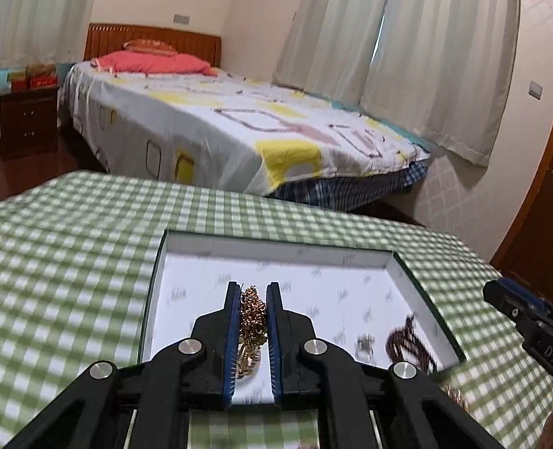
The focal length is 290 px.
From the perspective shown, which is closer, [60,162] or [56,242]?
[56,242]

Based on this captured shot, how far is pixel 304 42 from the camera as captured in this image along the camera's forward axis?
1.852 metres

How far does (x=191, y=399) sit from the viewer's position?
0.060 meters

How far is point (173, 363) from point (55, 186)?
53.0 cm

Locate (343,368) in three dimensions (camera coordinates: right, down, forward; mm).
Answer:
(18, 37, 67)

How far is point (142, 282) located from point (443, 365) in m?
0.364

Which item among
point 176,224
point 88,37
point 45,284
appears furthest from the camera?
point 88,37

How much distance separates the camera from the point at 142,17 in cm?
179.6

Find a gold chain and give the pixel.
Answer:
[253, 314]

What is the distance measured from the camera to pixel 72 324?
21.1 cm

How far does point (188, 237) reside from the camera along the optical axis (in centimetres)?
33.6

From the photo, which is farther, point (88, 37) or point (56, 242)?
point (88, 37)

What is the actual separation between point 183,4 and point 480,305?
2.964 meters

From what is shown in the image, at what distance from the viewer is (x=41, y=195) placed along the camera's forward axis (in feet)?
1.248

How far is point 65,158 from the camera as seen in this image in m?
1.502

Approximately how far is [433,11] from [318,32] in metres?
0.877

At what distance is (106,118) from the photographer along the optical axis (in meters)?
1.039

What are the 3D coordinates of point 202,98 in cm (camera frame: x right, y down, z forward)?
(-25.2, -44.1, 91.5)
